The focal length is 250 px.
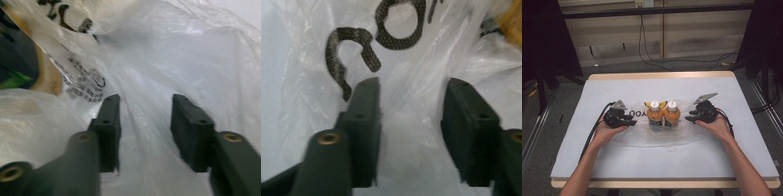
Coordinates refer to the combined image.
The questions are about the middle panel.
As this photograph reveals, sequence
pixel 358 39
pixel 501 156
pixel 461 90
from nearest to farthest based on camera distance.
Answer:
pixel 501 156, pixel 461 90, pixel 358 39

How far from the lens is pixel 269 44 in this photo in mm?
145

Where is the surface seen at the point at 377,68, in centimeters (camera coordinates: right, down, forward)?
(-0.6, -1.3, 10.7)

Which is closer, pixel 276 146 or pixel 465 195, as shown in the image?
pixel 465 195

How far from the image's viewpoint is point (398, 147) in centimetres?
9.6

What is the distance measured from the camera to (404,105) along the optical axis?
103mm

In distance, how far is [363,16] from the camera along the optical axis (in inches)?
4.50

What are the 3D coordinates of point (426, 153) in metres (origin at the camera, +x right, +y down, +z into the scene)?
(0.013, 0.021, 0.095)

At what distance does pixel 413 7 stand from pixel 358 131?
0.238ft

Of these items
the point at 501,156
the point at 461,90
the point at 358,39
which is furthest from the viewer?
the point at 358,39

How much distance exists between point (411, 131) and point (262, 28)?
0.379 ft

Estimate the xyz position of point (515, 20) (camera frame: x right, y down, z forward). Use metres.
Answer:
(0.054, -0.034, 0.106)

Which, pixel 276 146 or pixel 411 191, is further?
pixel 276 146

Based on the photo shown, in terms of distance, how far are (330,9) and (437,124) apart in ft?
0.235

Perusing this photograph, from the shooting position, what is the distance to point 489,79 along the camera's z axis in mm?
114

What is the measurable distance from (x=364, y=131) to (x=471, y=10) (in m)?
0.080

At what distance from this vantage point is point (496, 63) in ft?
0.359

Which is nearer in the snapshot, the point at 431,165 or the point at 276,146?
the point at 431,165

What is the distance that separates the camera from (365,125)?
0.073 m

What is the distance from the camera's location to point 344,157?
0.063m

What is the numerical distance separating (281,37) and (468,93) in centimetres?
11.7

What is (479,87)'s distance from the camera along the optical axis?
0.364 ft

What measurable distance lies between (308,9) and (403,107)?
6.6 centimetres
